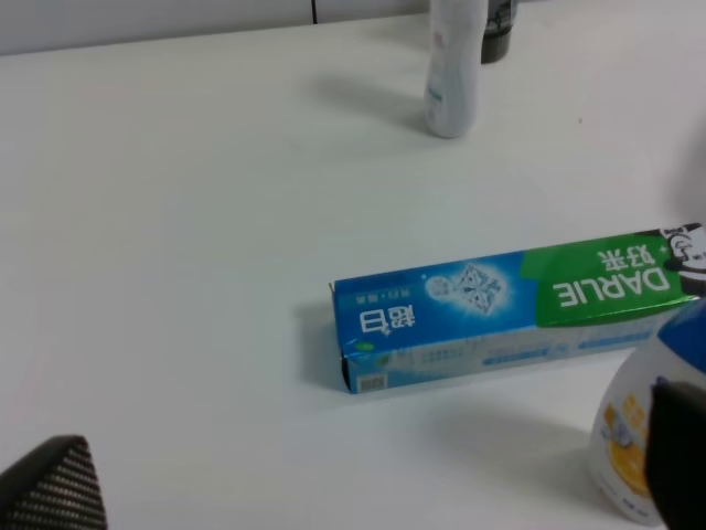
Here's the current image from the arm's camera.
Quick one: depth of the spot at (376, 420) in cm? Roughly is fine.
38 centimeters.

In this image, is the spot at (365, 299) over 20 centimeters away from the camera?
Yes.

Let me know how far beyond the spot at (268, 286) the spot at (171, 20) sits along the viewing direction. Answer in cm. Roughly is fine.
20 centimeters.

